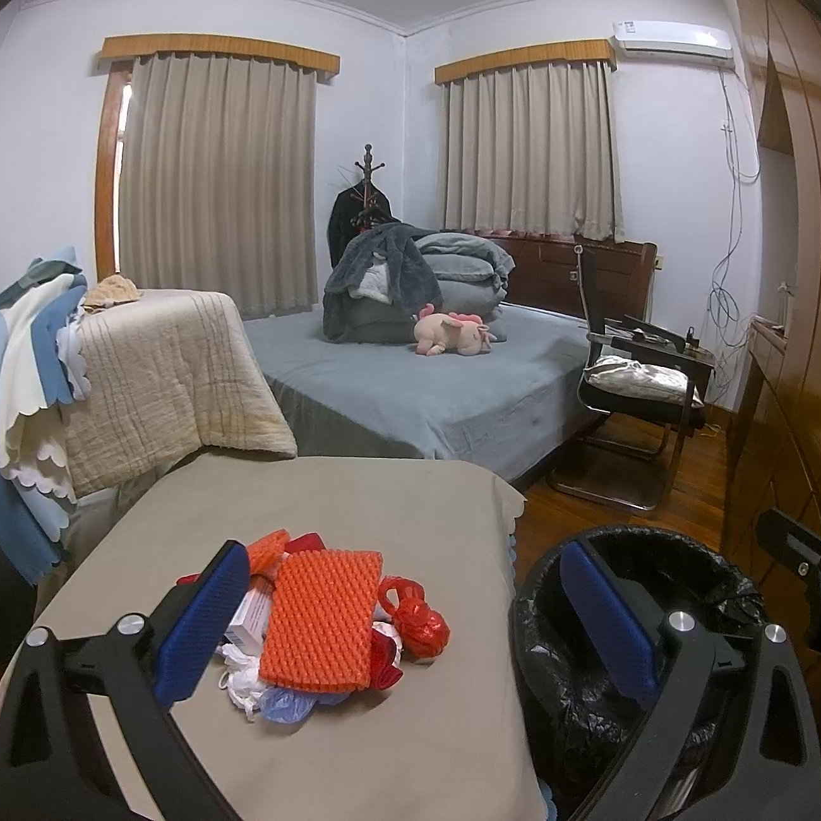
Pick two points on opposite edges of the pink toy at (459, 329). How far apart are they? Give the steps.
Real size ~ 28.3 cm
Edges: (414, 329), (488, 329)
Apparent size = 488 - 414 = 74 px
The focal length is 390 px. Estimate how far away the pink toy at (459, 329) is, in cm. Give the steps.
Depth = focal length * real size / apparent size = 390 * 28.3 / 74 = 149.1 cm
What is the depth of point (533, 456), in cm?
129.4
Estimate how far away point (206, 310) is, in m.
0.56
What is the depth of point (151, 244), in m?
1.80
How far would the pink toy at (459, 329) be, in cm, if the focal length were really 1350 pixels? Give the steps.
Depth = focal length * real size / apparent size = 1350 * 28.3 / 74 = 516.3 cm
